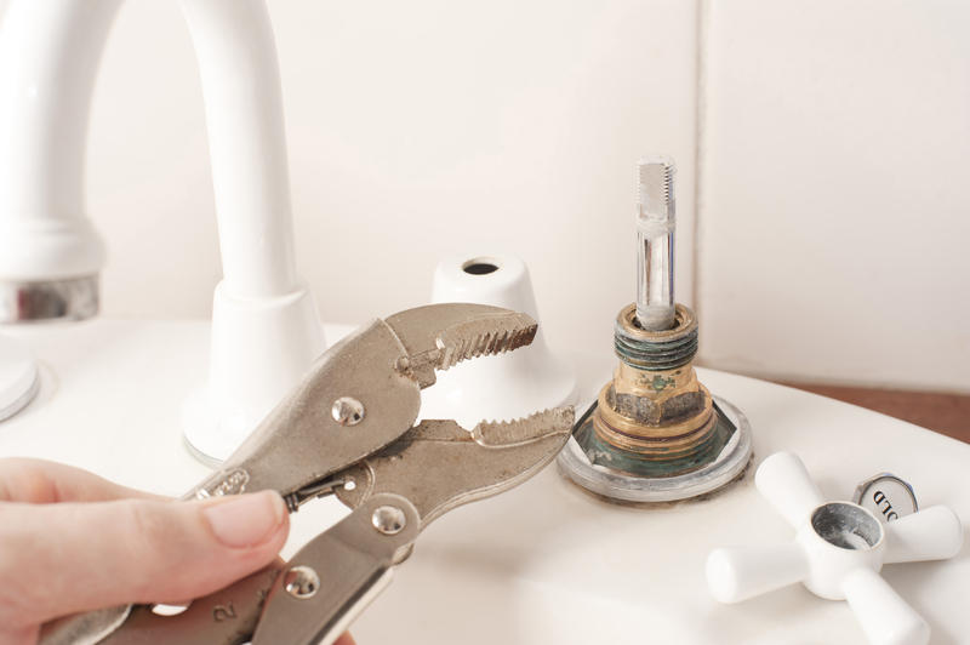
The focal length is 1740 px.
camera to the white faucet base at 251,367 distance pls
Measure in centimeters. Leave out the unit.
Answer: 49.0
I'm wondering how far the pliers upper jaw at 456,336 is from the brass valve body at 655,403. Measure in centimeters. Leave out the unit.
Answer: 5.9
Out of the metal washer ring and pixel 960,352, which one is the farther away?
Answer: pixel 960,352
depth of the exposed valve stem
Measure in centimeters. Leave out the unit.
Answer: 46.4
How far away does the pliers upper jaw at 456,336 sit from the point where this was shot, in centimeters? Leave out the unit.
Answer: 45.3
Which of pixel 889,97 and pixel 959,554 is the camera farther from?
Answer: pixel 889,97
I'd like the distance from the camera to pixel 937,76. Measure in centimeters. Leave out the unit.
Answer: 50.8
